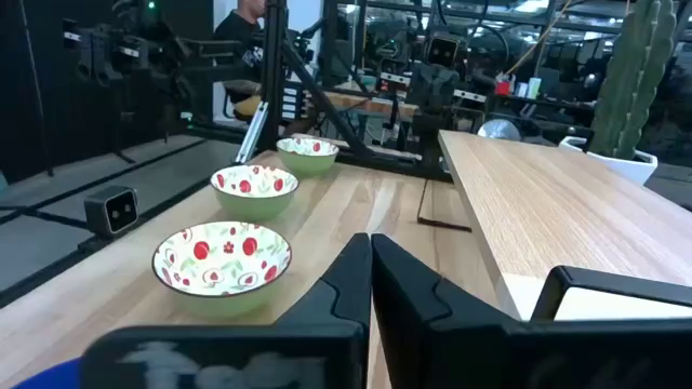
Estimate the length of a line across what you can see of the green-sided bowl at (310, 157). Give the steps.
Actual size ≈ 9.9 cm
Edges: (280, 157), (334, 157)
Size in pixels = 334 − 280 = 54 px
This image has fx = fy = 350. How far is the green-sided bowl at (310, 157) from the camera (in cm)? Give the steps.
Distance = focal length × actual size ÷ size in pixels = 350 × 9.9 ÷ 54 = 64.2 cm
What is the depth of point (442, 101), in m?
0.551
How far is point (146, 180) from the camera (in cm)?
257.6
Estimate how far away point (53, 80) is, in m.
2.387
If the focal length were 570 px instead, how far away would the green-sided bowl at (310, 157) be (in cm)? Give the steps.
Distance = focal length × actual size ÷ size in pixels = 570 × 9.9 ÷ 54 = 104.5 cm
